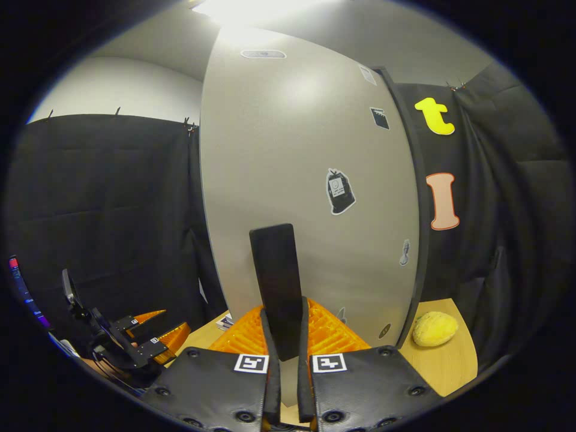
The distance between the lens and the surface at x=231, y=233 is 0.139 m.
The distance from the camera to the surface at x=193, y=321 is 1.076 m.
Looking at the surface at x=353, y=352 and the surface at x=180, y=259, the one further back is the surface at x=180, y=259.
